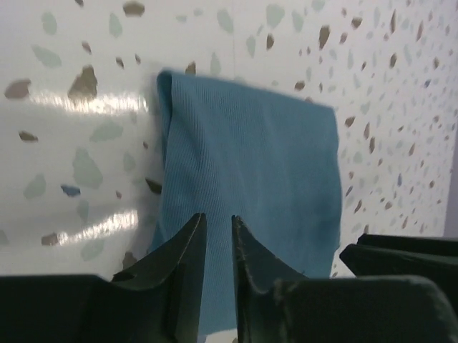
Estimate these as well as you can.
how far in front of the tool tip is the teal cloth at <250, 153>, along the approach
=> 7.3 cm more.
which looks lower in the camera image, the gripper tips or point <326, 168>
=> In the camera image, the gripper tips appear lower than point <326, 168>.
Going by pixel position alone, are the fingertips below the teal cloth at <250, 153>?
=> Yes.
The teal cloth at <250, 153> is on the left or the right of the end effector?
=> The answer is right.
